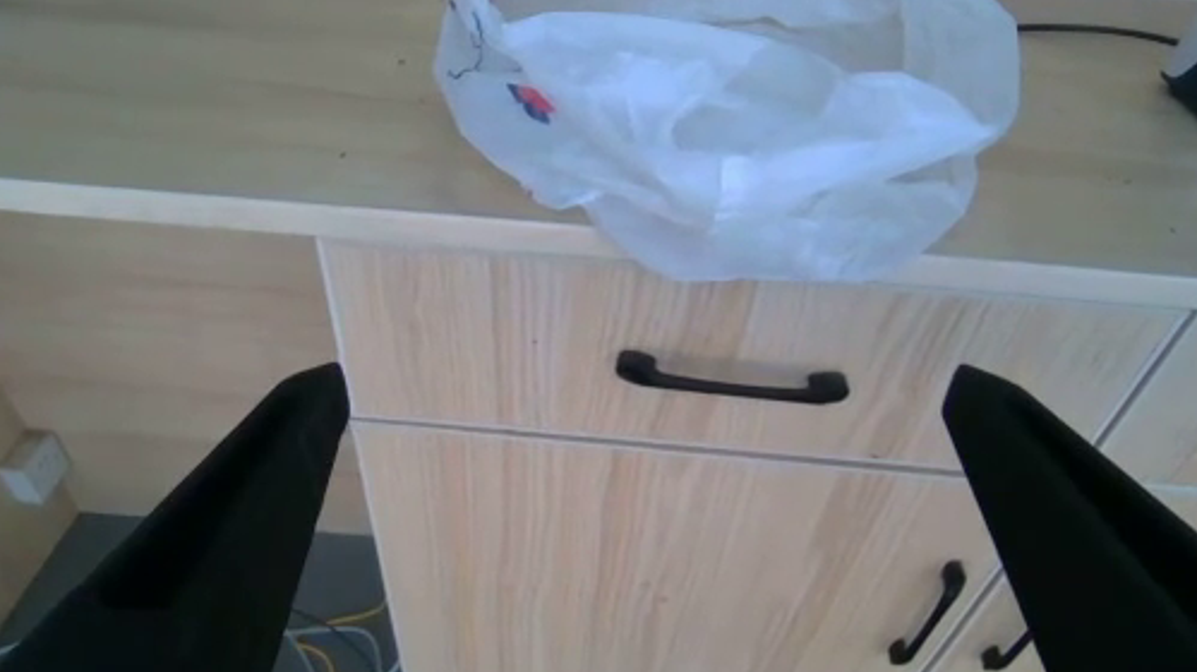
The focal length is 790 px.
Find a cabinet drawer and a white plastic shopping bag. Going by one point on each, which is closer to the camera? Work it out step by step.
Cabinet drawer: at (485, 337), depth ≈ 42.9 cm
White plastic shopping bag: at (756, 114), depth ≈ 30.7 cm
Depths: 30.7 < 42.9
Closer to the camera: white plastic shopping bag
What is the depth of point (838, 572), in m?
0.558
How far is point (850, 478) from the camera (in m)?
0.491
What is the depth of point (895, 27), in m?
0.440
